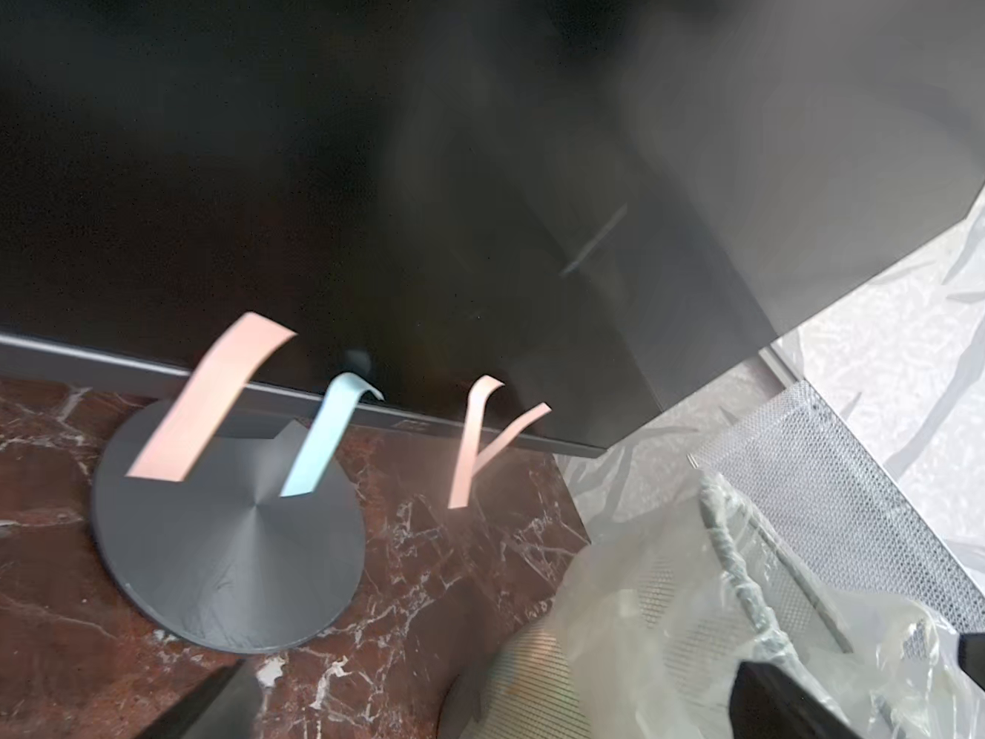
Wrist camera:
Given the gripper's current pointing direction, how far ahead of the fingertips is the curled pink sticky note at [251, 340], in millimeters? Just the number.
108
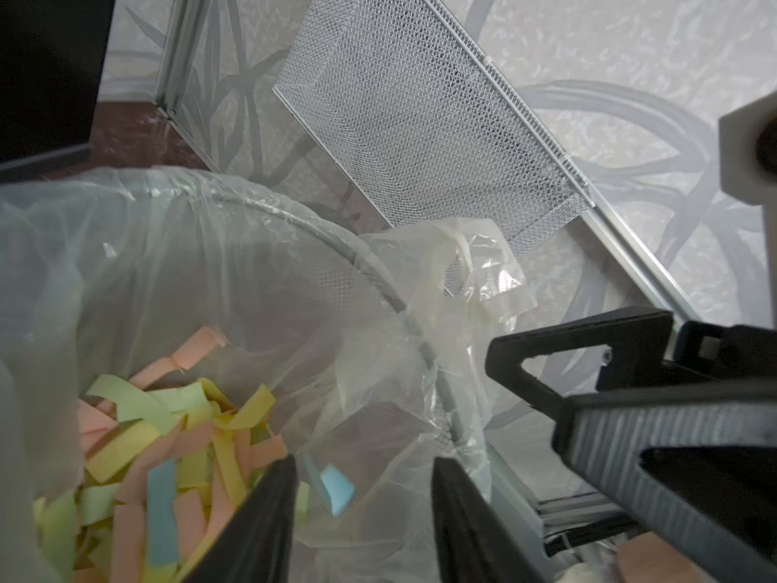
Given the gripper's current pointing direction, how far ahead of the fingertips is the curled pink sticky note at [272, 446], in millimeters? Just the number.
152
